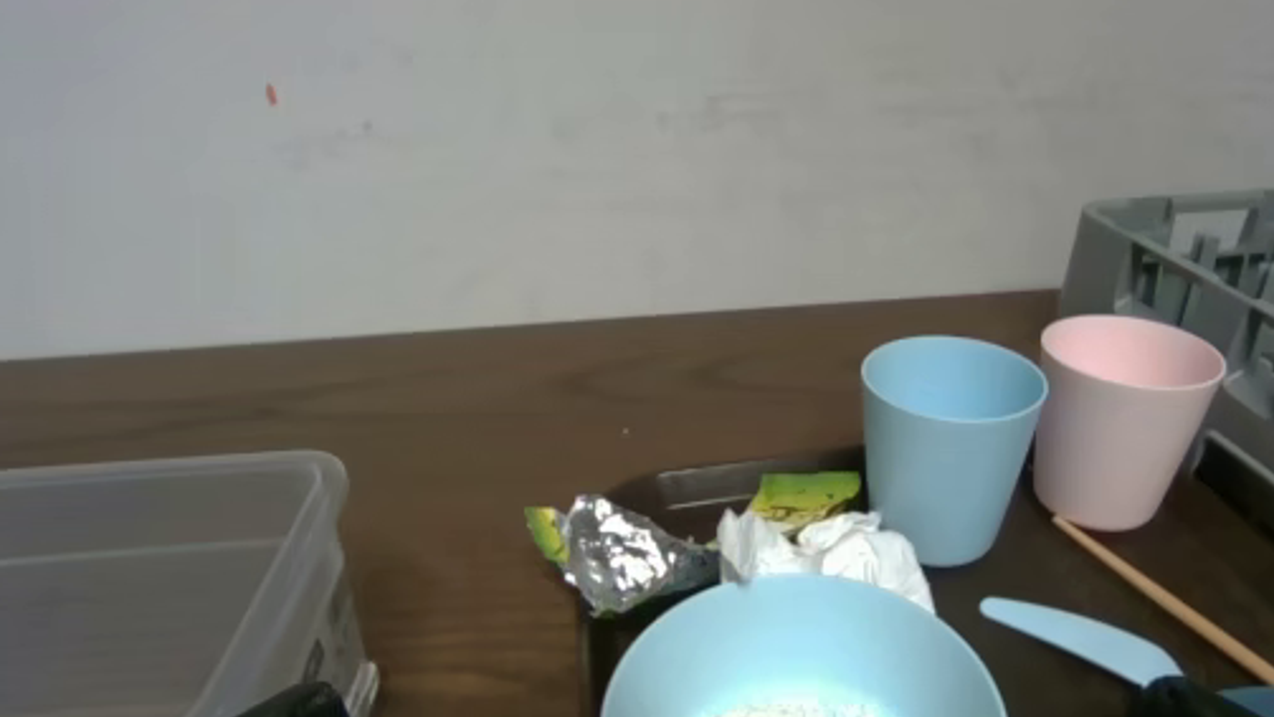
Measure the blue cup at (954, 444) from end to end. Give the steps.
Real size ≈ 9.9 cm
Opposite edges: (954, 338), (954, 563)
Size in the image = 563 - 338 = 225 px
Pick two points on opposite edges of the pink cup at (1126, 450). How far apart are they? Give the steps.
Real size ≈ 9.9 cm
Opposite edges: (1122, 527), (1135, 317)
Size in the image = sqrt((1135 - 1122)^2 + (527 - 317)^2) = 210 px
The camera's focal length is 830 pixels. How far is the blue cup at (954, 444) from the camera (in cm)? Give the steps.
Depth = focal length * real size / size in the image = 830 * 9.9 / 225 = 36.5 cm
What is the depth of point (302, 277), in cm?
56.8
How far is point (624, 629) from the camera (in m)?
0.33
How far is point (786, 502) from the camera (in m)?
0.39
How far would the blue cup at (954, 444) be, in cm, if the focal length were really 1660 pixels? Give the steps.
Depth = focal length * real size / size in the image = 1660 * 9.9 / 225 = 73.0 cm
